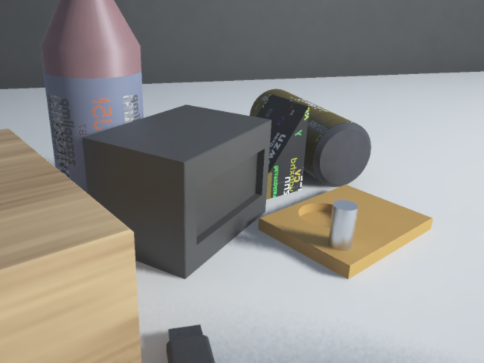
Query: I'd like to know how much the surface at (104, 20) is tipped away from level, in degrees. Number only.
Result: 62
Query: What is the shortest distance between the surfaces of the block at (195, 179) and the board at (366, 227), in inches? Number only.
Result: 0.3
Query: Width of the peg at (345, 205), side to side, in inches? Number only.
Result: 0.5
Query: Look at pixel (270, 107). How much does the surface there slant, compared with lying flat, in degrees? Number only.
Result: 53
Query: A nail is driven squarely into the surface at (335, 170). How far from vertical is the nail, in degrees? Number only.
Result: 90
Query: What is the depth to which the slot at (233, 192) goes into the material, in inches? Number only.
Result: 0.2
